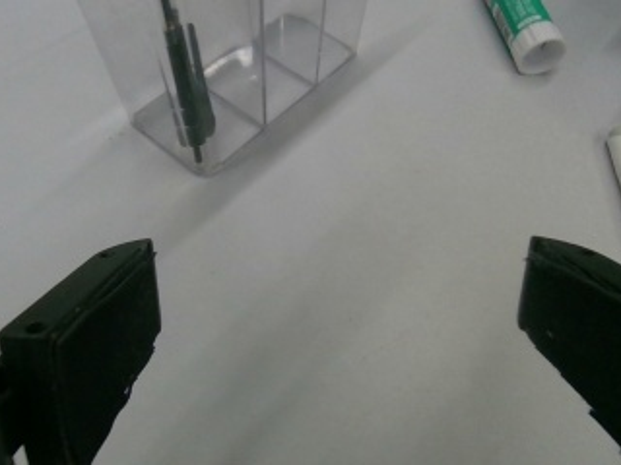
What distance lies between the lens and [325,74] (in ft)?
0.784

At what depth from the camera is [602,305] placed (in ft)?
0.239

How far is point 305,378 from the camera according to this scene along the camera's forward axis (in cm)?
15.9

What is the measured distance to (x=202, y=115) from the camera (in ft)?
0.571

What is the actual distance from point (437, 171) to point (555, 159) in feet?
0.211

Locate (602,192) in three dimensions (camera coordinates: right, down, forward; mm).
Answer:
(144, -20, 212)

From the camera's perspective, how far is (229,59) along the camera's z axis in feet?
0.533

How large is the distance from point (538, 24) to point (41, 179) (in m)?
0.272

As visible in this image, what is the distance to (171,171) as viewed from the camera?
20.1 cm

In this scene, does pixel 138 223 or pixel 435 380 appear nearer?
pixel 435 380

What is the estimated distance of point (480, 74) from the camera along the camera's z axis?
0.818 ft

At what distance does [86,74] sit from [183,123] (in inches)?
3.98

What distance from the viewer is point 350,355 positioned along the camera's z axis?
0.164m

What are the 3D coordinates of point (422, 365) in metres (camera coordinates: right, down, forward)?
(0.043, 0.051, 0.164)

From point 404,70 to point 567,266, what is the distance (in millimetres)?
195

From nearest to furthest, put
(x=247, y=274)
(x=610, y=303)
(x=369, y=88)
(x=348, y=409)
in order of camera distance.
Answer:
1. (x=610, y=303)
2. (x=348, y=409)
3. (x=247, y=274)
4. (x=369, y=88)

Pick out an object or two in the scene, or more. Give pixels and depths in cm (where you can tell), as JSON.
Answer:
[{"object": "clear box", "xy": [290, 59]}, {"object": "pen", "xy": [187, 88], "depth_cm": 15.7}]

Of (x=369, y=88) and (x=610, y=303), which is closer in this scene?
(x=610, y=303)
